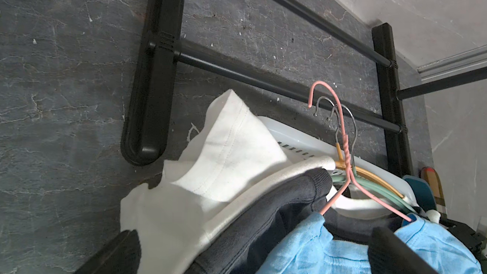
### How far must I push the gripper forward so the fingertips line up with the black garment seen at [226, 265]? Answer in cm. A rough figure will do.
3 cm

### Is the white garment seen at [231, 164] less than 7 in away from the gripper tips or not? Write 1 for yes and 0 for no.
1

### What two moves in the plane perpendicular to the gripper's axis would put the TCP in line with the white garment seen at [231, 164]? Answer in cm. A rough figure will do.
left by 2 cm, down by 4 cm

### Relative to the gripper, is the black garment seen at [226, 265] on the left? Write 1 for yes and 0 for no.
1

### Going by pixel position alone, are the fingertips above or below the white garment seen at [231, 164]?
below

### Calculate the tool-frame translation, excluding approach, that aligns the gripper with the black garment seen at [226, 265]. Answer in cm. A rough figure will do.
left by 2 cm, down by 7 cm

